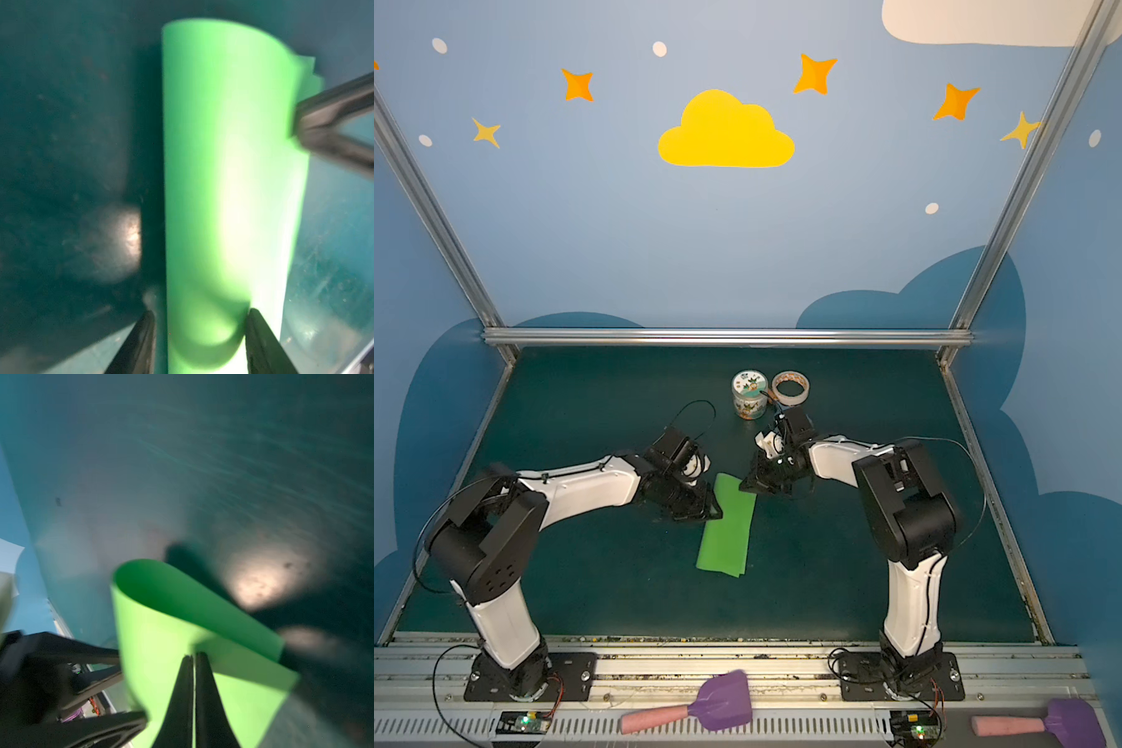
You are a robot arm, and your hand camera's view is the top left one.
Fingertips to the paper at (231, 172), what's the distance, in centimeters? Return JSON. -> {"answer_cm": 5.7}
